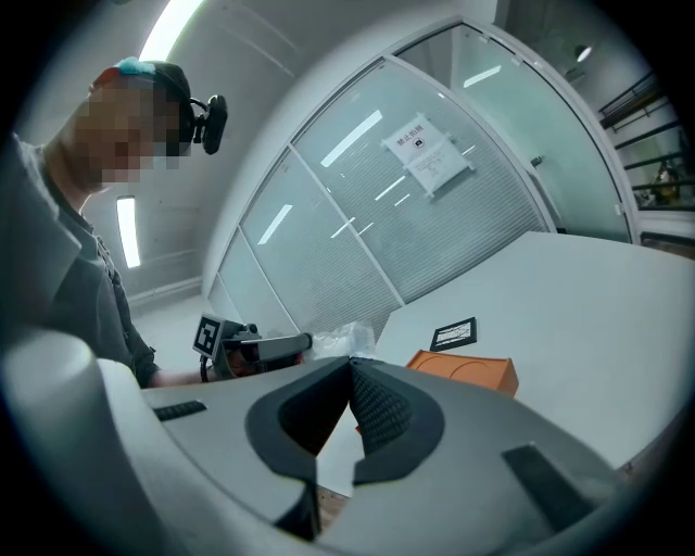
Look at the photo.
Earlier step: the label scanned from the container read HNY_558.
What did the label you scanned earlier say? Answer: HNY_558
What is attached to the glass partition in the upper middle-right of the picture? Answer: It is a white paper sign with printed writing on it.
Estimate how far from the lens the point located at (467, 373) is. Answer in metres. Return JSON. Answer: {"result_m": 0.25}
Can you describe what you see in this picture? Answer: A person wearing a cap with a head-mounted camera stands at a white table holding a gripper-like device, with an orange container on the table and frosted glass partitions behind.
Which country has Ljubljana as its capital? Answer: Slovenia
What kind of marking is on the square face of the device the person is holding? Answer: It has a black-and-white square marker pattern, like a fiducial tag.
